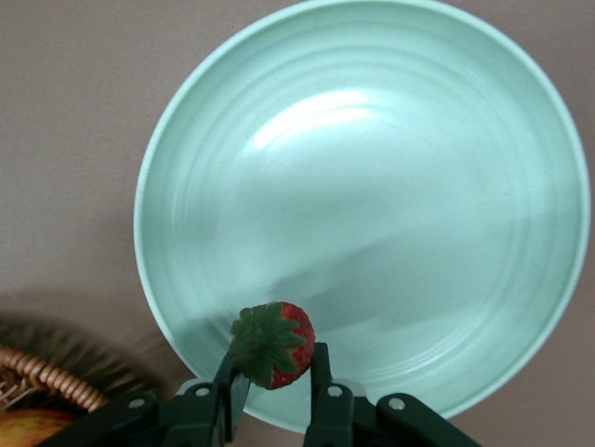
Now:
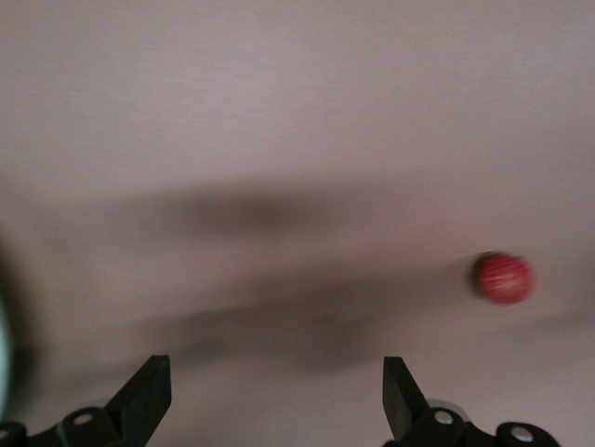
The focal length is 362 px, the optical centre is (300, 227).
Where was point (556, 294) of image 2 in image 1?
out of view
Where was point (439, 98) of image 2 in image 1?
out of view
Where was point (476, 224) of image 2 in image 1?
out of view
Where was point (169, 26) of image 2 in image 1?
out of view
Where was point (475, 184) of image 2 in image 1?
out of view
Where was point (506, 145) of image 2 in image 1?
out of view
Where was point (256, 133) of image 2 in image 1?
out of view
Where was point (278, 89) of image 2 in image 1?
out of view
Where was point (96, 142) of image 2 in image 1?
out of view
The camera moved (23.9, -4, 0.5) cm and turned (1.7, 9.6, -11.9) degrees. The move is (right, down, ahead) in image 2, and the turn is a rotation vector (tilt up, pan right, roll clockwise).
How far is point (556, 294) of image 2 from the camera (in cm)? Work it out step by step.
Match in image 1: out of view, so can't triangulate
Depth by eye ≈ 23.5 cm
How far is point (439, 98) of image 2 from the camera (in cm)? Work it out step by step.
Match in image 1: out of view, so can't triangulate
Depth by eye ≈ 19.8 cm
